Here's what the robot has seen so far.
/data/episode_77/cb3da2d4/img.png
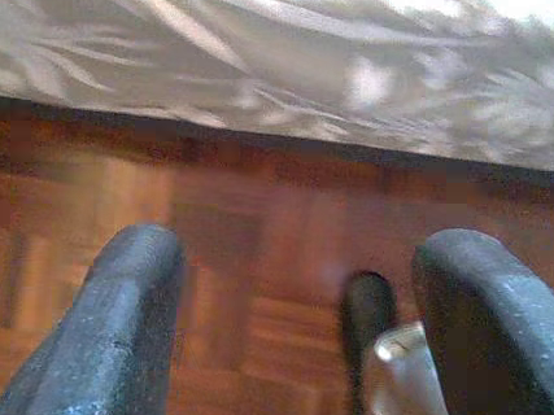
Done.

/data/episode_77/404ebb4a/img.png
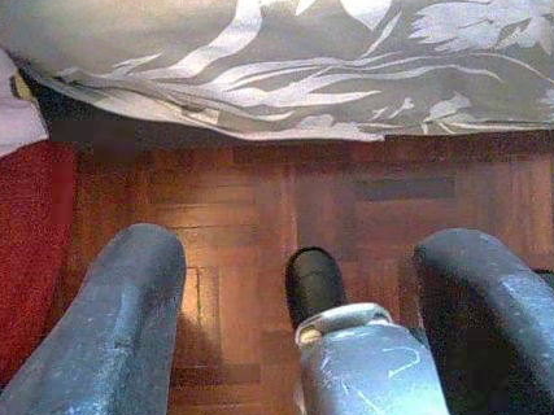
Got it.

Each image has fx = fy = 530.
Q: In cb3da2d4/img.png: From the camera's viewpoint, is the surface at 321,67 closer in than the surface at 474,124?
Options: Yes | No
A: Yes
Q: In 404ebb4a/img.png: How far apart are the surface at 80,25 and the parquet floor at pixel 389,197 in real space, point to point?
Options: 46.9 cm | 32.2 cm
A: 46.9 cm
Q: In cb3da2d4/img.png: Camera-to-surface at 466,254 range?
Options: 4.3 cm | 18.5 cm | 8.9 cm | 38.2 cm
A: 8.9 cm
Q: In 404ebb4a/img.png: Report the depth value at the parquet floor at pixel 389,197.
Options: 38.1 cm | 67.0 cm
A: 67.0 cm
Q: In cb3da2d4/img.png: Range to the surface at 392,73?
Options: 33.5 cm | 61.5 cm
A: 33.5 cm
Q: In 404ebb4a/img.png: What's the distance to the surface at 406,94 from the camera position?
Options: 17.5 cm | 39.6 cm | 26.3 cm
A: 39.6 cm
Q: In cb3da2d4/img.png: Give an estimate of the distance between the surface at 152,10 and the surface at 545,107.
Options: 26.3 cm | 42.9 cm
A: 26.3 cm
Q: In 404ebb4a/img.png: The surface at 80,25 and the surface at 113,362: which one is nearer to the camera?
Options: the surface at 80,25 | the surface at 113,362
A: the surface at 113,362
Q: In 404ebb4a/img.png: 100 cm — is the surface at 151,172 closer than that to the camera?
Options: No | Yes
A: Yes
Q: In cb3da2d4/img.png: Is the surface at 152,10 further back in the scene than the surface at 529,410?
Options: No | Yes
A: Yes
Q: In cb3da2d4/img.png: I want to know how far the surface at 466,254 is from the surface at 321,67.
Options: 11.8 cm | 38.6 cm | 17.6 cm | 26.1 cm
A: 26.1 cm
